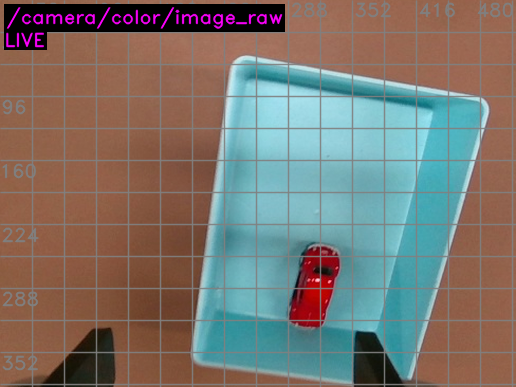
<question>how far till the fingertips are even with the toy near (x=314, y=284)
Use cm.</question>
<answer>The toy near (x=314, y=284) is 30.6cm ahead.</answer>
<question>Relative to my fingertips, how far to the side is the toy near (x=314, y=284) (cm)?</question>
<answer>About 7.2cm to the right.</answer>
